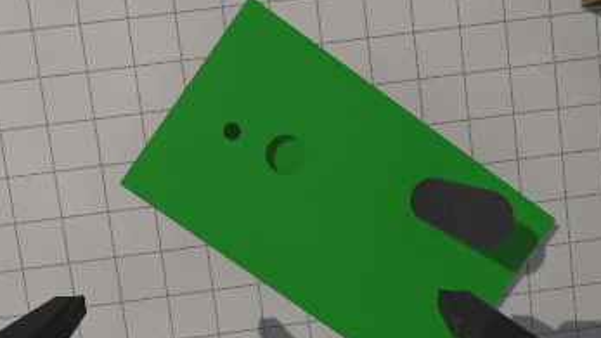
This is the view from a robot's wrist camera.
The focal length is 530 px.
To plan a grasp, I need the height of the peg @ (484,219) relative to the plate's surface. 4.7 centimetres
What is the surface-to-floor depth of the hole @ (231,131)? 1.1 centimetres
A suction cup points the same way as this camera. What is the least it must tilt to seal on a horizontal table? 6°
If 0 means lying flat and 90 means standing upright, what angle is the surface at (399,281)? 0°
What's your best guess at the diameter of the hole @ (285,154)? 1.5 centimetres
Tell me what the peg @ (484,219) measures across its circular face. 1.8 centimetres
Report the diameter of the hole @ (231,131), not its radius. 0.7 centimetres
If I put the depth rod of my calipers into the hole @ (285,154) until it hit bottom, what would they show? 0.6 centimetres
